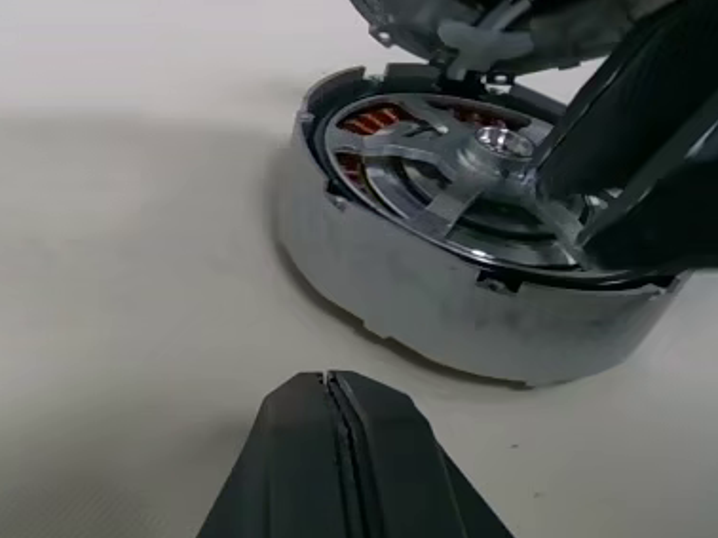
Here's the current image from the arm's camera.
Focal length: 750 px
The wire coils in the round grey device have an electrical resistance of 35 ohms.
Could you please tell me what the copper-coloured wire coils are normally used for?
Creating a magnetic field.
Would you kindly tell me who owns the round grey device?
Sorry, I can't tell from the photo.
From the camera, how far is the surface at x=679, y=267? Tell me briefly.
102 millimeters, roughly.
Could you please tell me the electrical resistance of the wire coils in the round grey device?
It's 35 ohms.
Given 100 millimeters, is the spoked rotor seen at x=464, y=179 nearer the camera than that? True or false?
false
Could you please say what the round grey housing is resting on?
It's on a pale, flat surface.
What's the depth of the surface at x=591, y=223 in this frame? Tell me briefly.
106 millimeters or so.
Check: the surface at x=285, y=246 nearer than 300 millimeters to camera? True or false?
true
